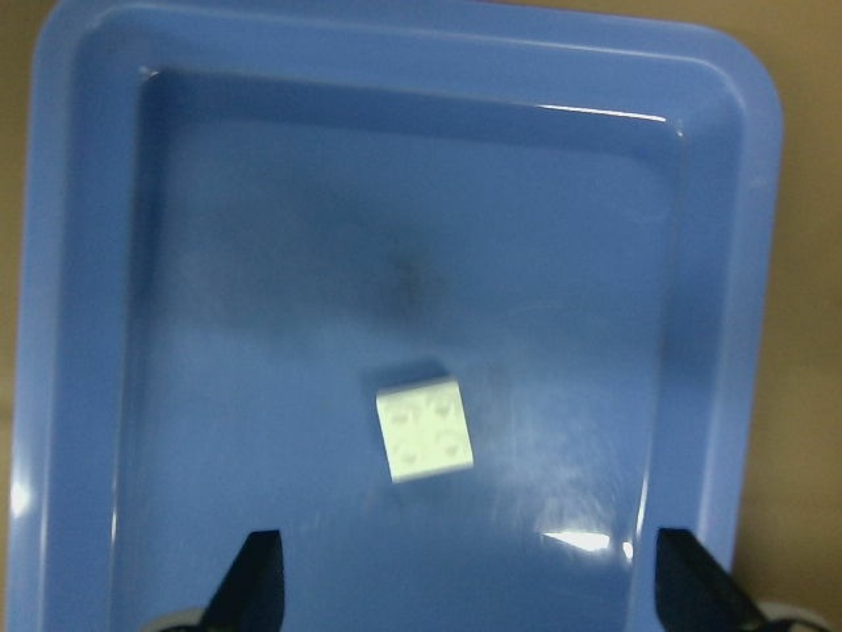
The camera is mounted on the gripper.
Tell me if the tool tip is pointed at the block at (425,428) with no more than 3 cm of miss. Yes
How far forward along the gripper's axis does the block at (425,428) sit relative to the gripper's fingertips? 0.069 m
